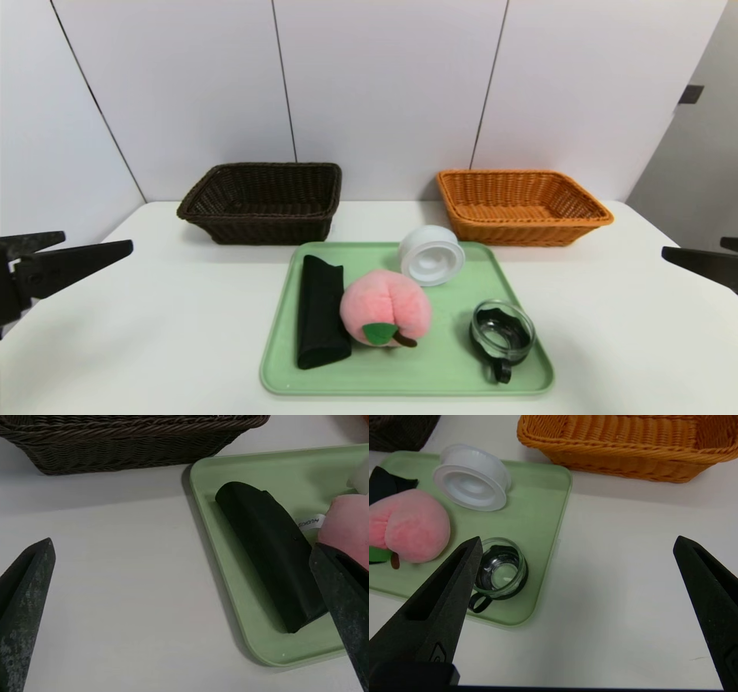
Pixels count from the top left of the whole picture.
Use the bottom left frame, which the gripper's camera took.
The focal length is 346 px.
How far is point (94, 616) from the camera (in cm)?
34.4
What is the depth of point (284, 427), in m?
0.512
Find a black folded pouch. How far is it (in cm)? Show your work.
Location: (273, 549)
Edge pixels: (241, 482), (315, 618)
Span in the image = sqrt((315 - 241)**2 + (618 - 482)**2) = 155 px
Real span ~ 16.7 cm
Distance from the camera = focal length * real span / span in the image = 346 * 16.7 / 155 = 37.3 cm
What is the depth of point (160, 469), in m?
0.446
